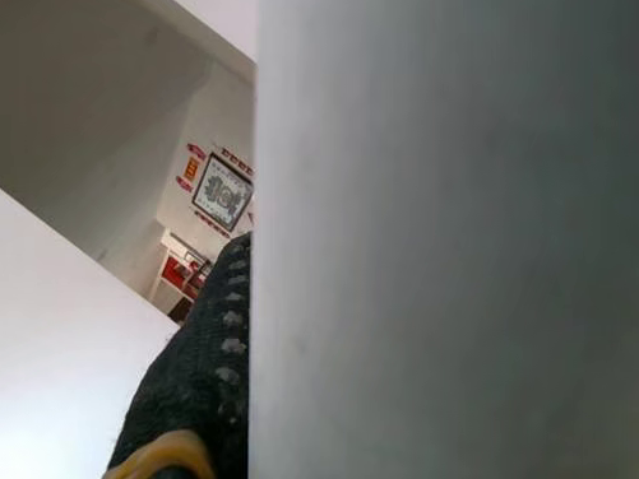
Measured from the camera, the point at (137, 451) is 2.4 in away.
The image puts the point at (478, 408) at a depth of 2.2 in.
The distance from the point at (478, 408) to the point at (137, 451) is 1.6 in.
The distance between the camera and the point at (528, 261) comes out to 2.0 in.
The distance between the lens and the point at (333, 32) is 2.1 in.
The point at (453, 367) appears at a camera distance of 2.2 in.
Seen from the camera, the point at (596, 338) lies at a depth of 2.1 in.
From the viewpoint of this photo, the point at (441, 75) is 1.8 in away.
